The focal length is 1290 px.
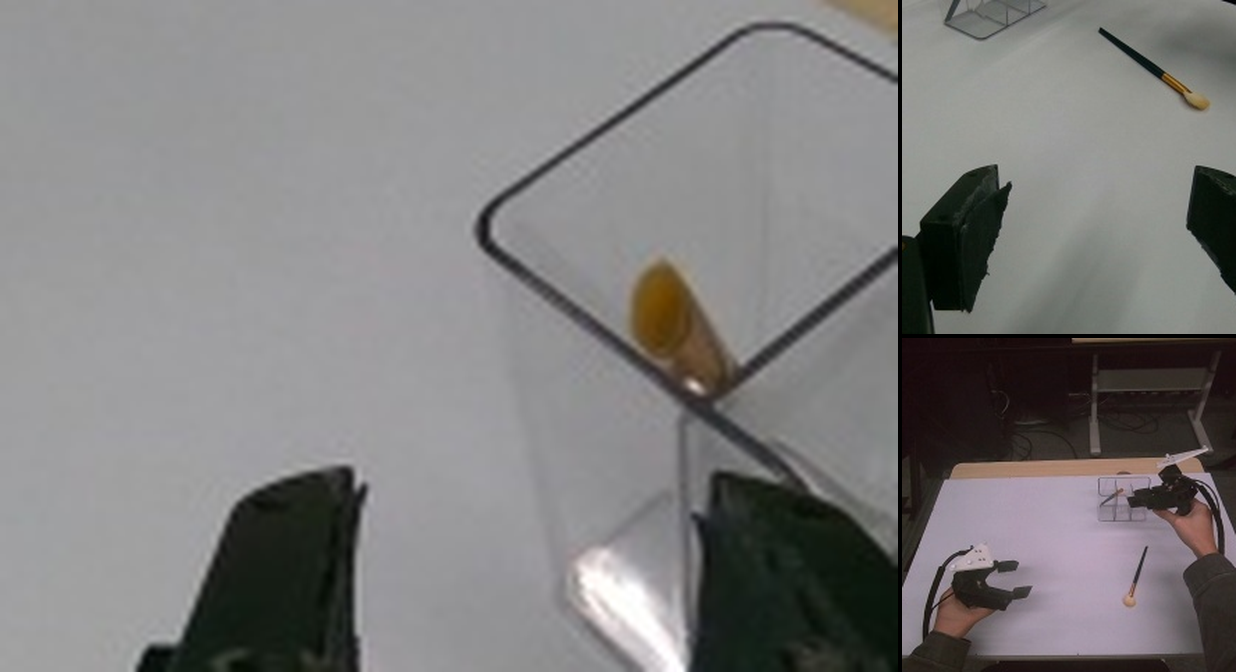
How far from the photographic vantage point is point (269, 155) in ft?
1.188

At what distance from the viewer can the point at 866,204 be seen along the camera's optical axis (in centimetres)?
20.3

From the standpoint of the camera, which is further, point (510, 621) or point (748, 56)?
point (510, 621)

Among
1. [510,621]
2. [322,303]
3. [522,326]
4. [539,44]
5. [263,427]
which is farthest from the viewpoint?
[539,44]

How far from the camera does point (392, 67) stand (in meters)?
0.378

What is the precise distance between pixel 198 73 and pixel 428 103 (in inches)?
2.99

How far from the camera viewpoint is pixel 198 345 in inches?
12.55

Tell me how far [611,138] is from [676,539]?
5.9cm

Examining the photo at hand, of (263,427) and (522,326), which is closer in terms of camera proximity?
(522,326)

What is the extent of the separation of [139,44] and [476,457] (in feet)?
0.661

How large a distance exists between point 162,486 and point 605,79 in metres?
0.163

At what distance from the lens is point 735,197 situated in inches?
8.34

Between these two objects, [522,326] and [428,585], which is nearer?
[522,326]

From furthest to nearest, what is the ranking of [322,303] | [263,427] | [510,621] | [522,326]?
[322,303]
[263,427]
[510,621]
[522,326]

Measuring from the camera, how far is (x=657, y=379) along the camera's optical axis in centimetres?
15.9

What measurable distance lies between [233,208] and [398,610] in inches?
5.37

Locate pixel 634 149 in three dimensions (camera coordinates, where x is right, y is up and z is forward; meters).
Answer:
(0.027, 0.027, 0.195)

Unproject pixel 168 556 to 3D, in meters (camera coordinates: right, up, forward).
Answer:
(-0.062, -0.049, 0.278)

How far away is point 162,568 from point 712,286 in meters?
0.135

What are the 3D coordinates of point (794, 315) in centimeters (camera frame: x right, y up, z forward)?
(6.0, 0.3, 22.7)

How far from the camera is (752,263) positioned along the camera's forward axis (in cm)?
22.2

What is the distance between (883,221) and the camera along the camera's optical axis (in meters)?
0.202

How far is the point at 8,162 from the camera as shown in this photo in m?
0.382
